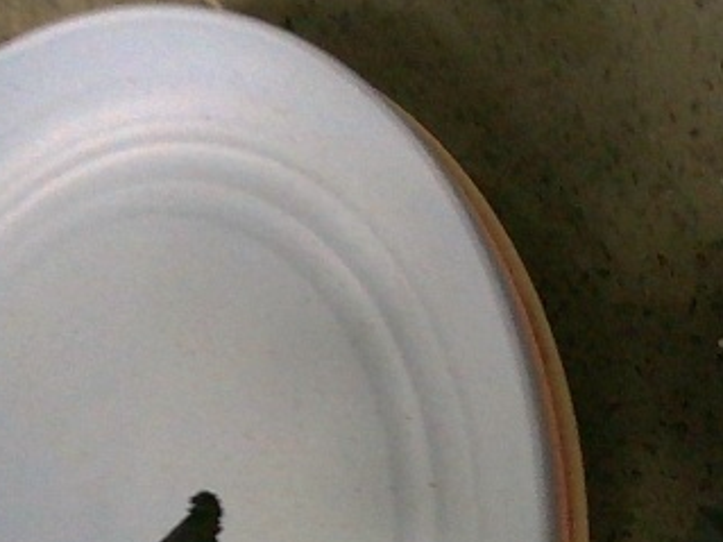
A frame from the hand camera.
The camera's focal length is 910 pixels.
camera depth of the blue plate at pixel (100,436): 8.2 in
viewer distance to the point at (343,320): 7.2 in
